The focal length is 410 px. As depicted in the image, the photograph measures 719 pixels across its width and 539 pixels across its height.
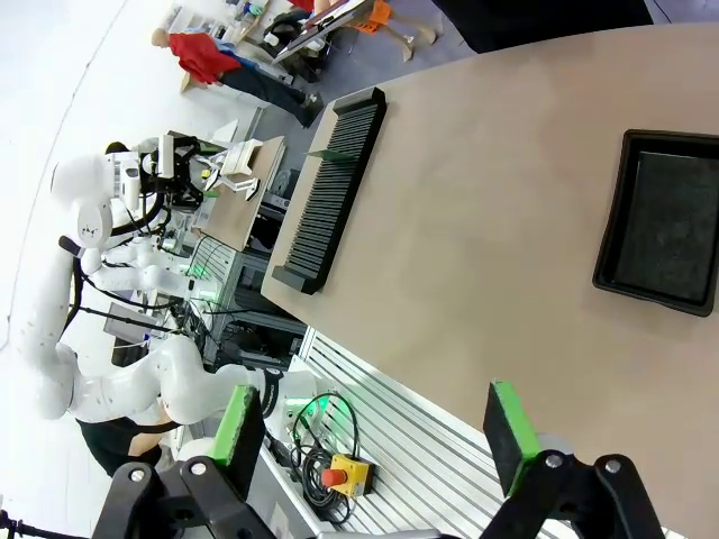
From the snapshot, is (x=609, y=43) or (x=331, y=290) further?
(x=331, y=290)

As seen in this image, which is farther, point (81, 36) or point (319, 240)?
point (81, 36)

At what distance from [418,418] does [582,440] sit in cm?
42.0

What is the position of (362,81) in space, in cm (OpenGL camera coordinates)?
(1.3, 164.2, -311.7)

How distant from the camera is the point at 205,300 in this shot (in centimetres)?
194.6

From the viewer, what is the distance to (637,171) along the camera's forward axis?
1.220ft

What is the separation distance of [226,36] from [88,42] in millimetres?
1734

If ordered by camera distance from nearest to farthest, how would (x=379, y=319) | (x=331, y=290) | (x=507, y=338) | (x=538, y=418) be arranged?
(x=538, y=418)
(x=507, y=338)
(x=379, y=319)
(x=331, y=290)

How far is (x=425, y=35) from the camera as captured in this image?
245.3cm

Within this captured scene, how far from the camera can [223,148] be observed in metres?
2.148

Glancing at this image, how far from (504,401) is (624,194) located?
1.226 feet

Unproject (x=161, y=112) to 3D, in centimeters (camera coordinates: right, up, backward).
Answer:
(-237.8, 196.1, -413.5)

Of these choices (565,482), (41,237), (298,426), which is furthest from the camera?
(41,237)

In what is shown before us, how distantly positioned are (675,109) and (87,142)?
5009 millimetres

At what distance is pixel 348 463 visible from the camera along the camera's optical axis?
785mm

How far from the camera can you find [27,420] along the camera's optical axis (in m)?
2.879

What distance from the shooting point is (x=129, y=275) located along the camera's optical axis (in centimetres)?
175.2

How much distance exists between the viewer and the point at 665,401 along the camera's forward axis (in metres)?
0.301

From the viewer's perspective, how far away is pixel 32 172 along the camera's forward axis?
3.361m

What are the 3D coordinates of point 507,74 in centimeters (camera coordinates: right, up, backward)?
(24.4, 33.7, -58.4)

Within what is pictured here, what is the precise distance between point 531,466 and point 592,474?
18mm

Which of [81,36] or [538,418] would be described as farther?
[81,36]

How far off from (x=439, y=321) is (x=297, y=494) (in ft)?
2.136
